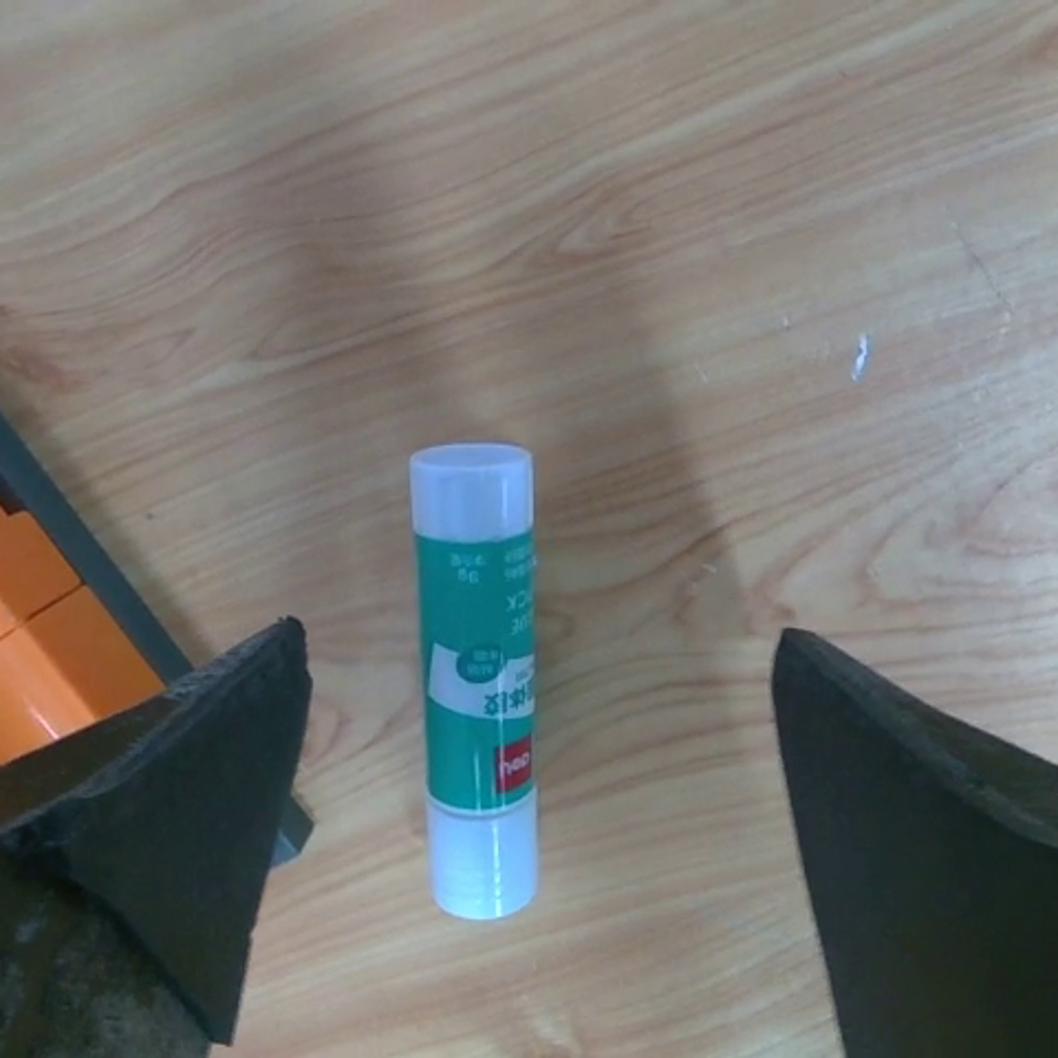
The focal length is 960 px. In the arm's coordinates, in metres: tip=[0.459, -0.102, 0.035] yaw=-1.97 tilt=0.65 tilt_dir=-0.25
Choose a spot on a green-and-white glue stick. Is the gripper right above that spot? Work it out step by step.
Green-and-white glue stick: pixel (470, 479)
Spot straight below the gripper: (544, 633)
Offset right in the picture ≈ -0.011 m
Offset up in the picture ≈ 0.027 m
Picture right, in the arm's axes = (cos(yaw), sin(yaw)) = (cos(-1.97), sin(-1.97)) = (-0.389, -0.921)
Picture up, in the arm's axes = (-sin(yaw), cos(yaw)) = (0.921, -0.389)
Move = offset right × picture right + offset up × picture up = -0.011 × (-0.389, -0.921) + 0.027 × (0.921, -0.389) = (0.029, 0.000) m
Goal = tip + move = (0.459, -0.102) + (0.029, 0.000) = (0.488, -0.102) m
Distance to move = √(0.029² + 0.000²) = 0.029 m
Lined up (within 0.02 m)? 0.029 ≥ 0.02, so no
